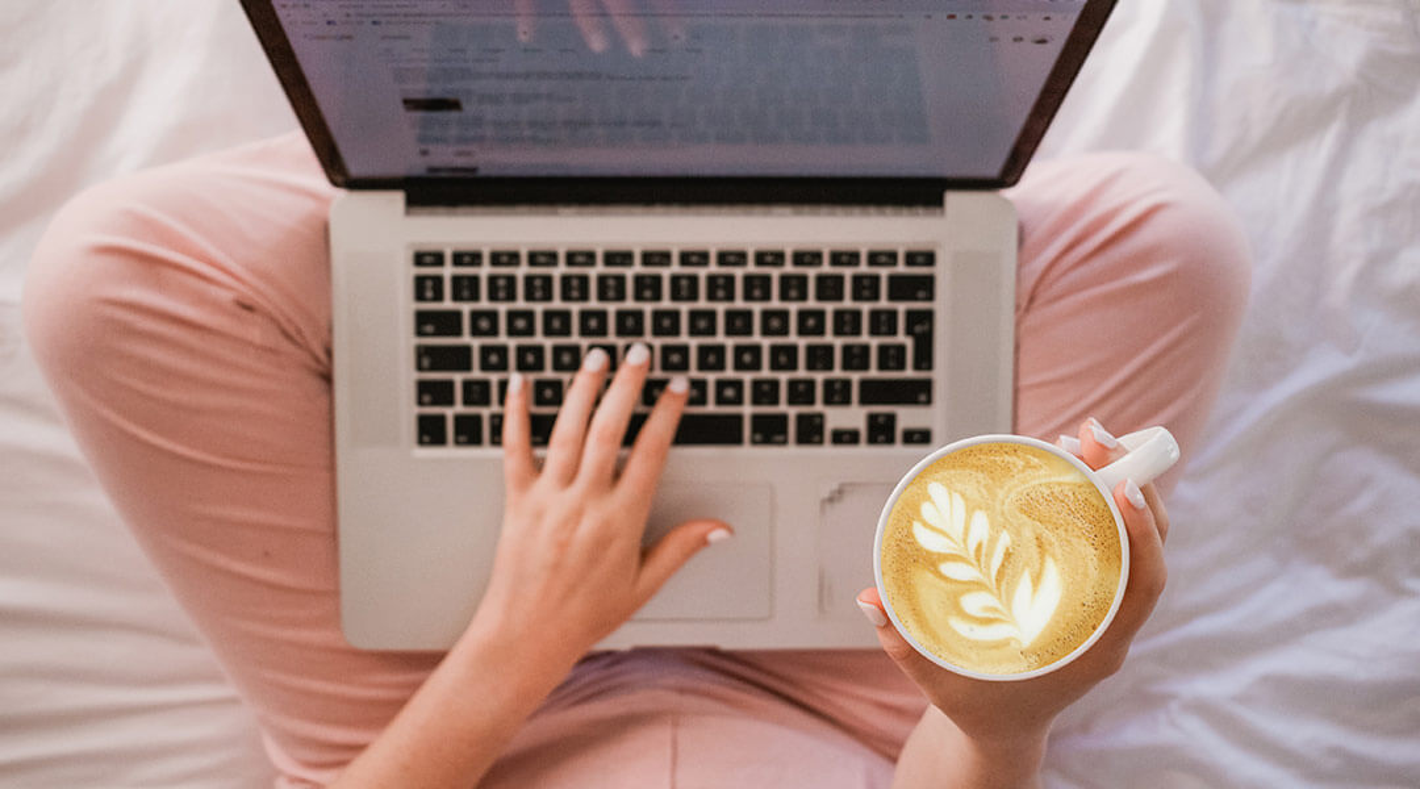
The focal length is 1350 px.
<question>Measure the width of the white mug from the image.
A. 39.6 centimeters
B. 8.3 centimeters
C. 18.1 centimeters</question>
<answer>B</answer>
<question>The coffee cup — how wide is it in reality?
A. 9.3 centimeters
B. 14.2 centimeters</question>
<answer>A</answer>
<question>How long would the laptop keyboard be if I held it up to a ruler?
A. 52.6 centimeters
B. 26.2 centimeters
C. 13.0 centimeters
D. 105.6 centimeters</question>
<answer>B</answer>
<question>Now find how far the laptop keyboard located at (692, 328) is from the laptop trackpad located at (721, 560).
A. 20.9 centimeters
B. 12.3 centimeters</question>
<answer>B</answer>
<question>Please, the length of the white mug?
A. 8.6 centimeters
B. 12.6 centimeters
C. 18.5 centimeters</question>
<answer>B</answer>
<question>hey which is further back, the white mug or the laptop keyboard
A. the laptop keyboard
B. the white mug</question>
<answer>A</answer>
